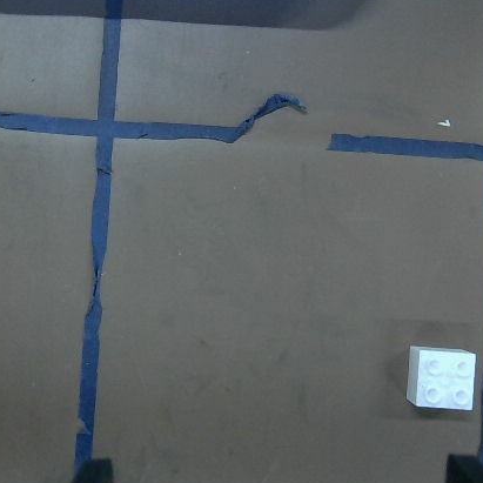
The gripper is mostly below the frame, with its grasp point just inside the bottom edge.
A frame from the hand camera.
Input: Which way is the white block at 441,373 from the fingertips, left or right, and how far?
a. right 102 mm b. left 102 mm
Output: a. right 102 mm
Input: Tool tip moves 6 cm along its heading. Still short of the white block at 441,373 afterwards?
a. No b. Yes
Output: b. Yes
